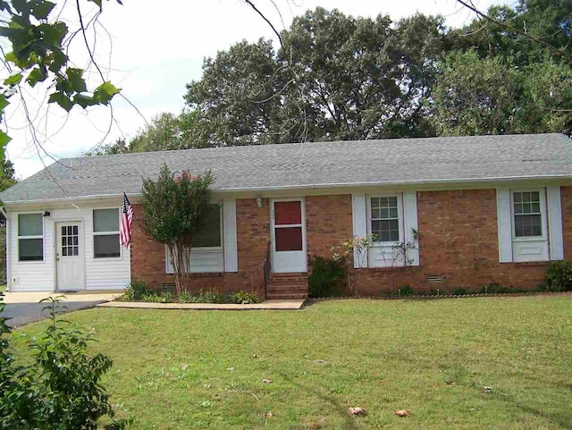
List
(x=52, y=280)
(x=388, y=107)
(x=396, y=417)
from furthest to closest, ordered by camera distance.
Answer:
(x=388, y=107) > (x=52, y=280) > (x=396, y=417)

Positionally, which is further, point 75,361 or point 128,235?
point 128,235

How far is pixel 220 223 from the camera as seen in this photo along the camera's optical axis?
1471cm

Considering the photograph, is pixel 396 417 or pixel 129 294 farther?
pixel 129 294

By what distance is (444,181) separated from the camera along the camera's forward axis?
1385 cm

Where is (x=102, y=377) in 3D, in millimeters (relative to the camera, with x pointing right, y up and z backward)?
(-2176, -1927, -6340)

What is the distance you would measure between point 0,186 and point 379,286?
16.0m

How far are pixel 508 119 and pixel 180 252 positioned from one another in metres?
18.8

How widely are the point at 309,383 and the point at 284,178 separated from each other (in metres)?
9.31

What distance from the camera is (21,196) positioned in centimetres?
1579

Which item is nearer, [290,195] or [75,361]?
[75,361]

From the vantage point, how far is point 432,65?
3009 centimetres

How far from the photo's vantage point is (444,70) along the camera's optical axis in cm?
2655

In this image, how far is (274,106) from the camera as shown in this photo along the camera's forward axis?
89.9ft

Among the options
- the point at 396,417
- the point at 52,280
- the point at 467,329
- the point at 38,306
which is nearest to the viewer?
the point at 396,417

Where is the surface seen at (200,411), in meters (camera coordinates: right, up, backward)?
(-0.82, -1.90, -5.16)

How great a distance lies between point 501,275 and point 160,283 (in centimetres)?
917

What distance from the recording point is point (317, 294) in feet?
45.8

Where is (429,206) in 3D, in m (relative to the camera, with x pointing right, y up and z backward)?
(3.83, 0.24, -14.29)

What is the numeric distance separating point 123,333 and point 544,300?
893cm

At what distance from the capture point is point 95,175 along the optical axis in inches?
668

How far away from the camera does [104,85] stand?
3.31 metres

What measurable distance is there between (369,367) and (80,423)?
3.93 m
